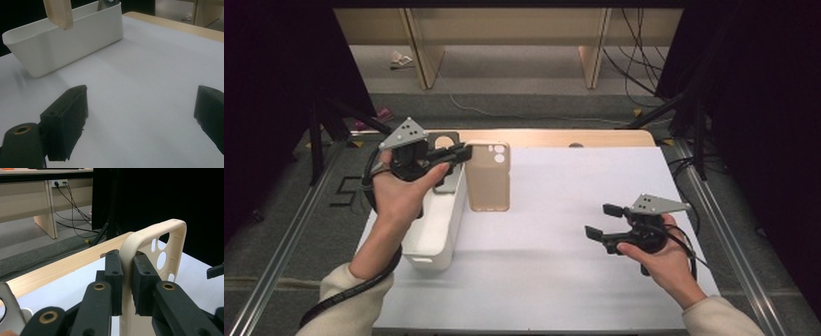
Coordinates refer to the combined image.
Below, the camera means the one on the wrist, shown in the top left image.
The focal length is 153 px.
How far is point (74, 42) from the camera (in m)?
0.356
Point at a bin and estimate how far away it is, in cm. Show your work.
Position in the image: (64, 40)
Edge pixels: (15, 56), (122, 20)
Apparent size = √((122 − 15)² + (56 − 20)²) = 113 px
Physical size ≈ 26.0 cm
Distance from the camera = focal length × physical size ÷ apparent size = 153 × 26.0 ÷ 113 = 35.2 cm
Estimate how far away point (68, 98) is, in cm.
7.5
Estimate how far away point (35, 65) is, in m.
0.329
